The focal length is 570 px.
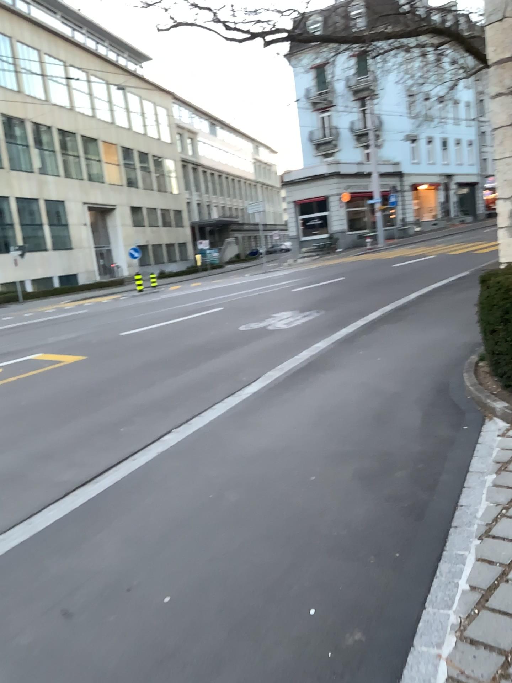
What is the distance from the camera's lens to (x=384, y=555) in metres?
2.59

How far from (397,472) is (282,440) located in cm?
111

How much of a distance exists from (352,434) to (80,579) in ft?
6.94

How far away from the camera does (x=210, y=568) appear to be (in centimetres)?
274

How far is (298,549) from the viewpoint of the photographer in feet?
9.05

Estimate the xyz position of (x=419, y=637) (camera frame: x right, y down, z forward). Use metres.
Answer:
(0.59, 1.09, 2.05)

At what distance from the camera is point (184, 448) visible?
15.0 feet

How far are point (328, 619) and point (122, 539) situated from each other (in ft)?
4.67

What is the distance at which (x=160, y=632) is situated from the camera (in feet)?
7.61

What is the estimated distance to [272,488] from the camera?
3.50 meters

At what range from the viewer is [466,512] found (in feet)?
9.28

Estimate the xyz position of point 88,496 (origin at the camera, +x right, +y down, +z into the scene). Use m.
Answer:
(-1.16, 1.13, 3.98)

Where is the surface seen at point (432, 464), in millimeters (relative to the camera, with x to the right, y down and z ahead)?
(1066, 783, 3434)

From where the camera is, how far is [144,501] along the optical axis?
3.67 meters

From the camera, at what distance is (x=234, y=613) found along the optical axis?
2363 millimetres

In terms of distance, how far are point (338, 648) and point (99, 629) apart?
40.3 inches
